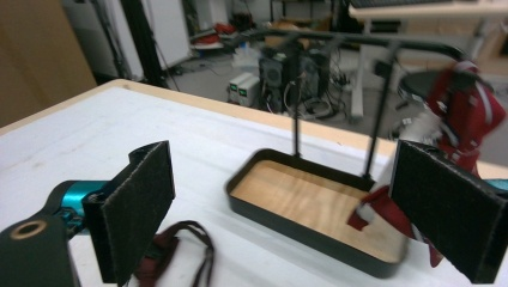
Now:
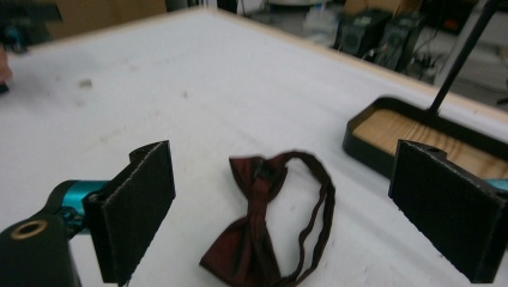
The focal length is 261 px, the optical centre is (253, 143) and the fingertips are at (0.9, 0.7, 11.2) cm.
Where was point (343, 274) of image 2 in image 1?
out of view
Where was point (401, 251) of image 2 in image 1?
out of view
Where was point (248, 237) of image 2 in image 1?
out of view
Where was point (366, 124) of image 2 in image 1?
[246, 179]
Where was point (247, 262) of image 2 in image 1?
out of view
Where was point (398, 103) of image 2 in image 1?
[272, 153]
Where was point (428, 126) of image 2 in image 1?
[297, 168]
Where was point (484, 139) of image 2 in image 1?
[336, 172]
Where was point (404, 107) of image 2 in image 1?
[277, 155]
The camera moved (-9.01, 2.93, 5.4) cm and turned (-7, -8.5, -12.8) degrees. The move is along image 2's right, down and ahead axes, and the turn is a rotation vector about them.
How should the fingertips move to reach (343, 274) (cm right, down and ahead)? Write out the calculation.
Match in image 1: out of view, so can't triangulate
Depth by eye ≈ 18.7 cm
Right of the camera = (x - centre x) * depth / focal length = (343 - 253) * 18.7 / 261 = 6.4 cm
Down from the camera = (y - centre y) * depth / focal length = (274 - 143) * 18.7 / 261 = 9.4 cm
Offset = (right, down, depth) - fingertips = (6.4, 9.4, 18.7) - (0.9, 0.7, 11.2) = (5.5, 8.7, 7.5) cm
Would the fingertips close on that exact spot? no
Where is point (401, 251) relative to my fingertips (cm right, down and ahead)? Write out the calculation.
Match in image 1: out of view, so can't triangulate
Depth by eye ≈ 19.9 cm
Right of the camera ≈ 11.4 cm
Down from the camera ≈ 8.4 cm
Offset = (right, down, depth) - fingertips = (11.4, 8.4, 19.9) - (0.9, 0.7, 11.2) = (10.5, 7.7, 8.7) cm
Would the fingertips close on that exact spot? no
